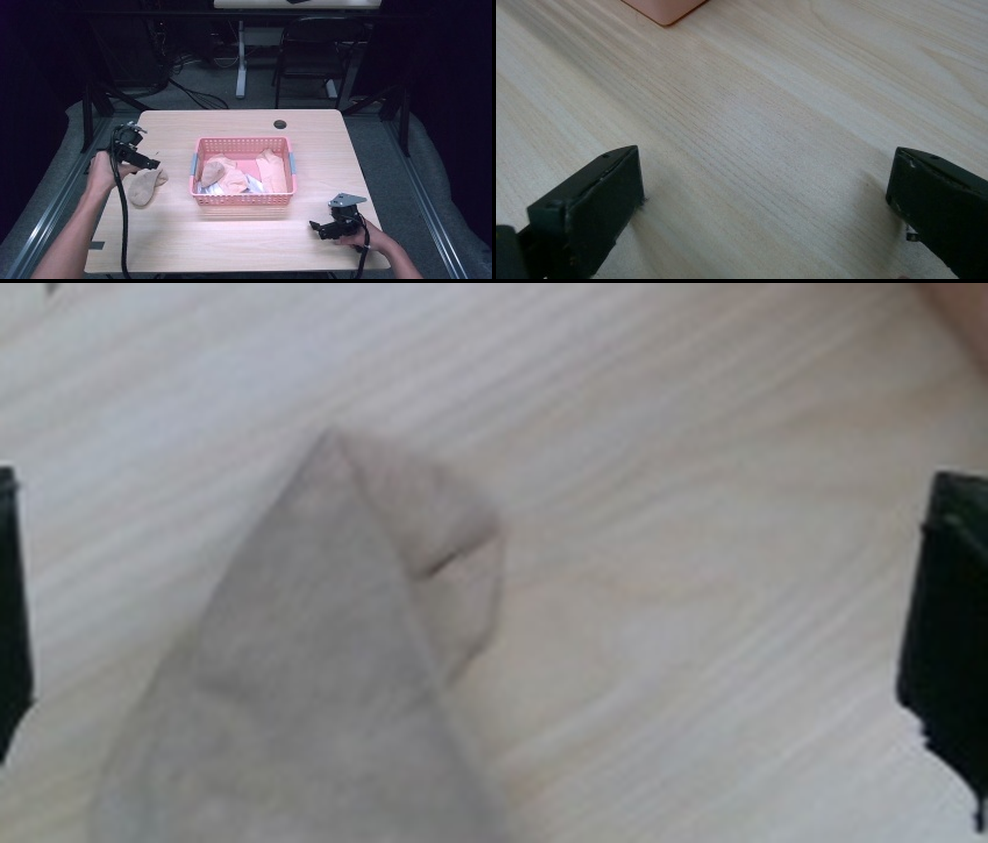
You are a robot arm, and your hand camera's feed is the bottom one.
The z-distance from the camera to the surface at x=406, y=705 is 22.9 centimeters.
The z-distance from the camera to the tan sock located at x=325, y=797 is 22.8 centimeters.
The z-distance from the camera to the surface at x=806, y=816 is 23.3 centimeters.
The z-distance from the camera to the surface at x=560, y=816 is 23.0 centimeters.
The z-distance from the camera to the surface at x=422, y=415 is 23.6 centimeters.
